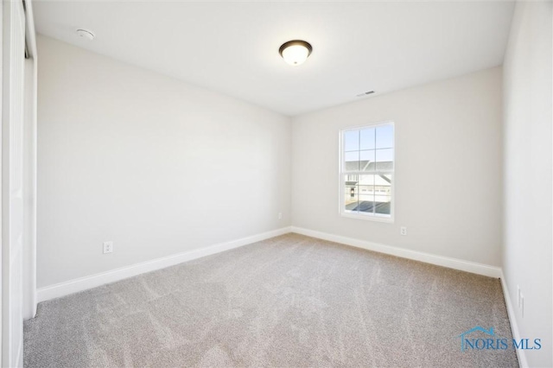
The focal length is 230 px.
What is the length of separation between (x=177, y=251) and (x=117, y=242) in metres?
0.73

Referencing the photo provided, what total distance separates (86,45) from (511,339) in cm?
448

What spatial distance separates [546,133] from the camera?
1.10 m

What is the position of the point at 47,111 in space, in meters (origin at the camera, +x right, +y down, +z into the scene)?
(-2.17, -0.69, 2.14)

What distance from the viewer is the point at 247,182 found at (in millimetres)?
4012

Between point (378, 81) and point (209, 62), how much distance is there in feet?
7.23

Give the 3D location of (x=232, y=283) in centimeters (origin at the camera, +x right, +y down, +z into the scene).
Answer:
(-49, 111, 252)

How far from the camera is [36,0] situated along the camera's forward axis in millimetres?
1730

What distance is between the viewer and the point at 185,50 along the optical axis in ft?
7.84

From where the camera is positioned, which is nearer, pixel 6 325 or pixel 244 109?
pixel 6 325

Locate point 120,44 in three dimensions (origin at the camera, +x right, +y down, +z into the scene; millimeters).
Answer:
(-1572, -1407, 2285)

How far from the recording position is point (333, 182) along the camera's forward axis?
165 inches

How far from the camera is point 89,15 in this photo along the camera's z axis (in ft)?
6.28

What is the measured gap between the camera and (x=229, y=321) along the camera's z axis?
1.85 meters

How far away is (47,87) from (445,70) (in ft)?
14.1

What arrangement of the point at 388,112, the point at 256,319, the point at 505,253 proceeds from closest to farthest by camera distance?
1. the point at 256,319
2. the point at 505,253
3. the point at 388,112

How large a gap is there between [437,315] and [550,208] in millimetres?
1386

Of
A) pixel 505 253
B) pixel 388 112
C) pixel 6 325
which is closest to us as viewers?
pixel 6 325

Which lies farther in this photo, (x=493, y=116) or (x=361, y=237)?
(x=361, y=237)

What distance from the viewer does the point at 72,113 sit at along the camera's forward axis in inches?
89.7

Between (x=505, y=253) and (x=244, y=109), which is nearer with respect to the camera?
(x=505, y=253)

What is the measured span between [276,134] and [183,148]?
6.44ft

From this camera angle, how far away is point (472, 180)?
9.26ft
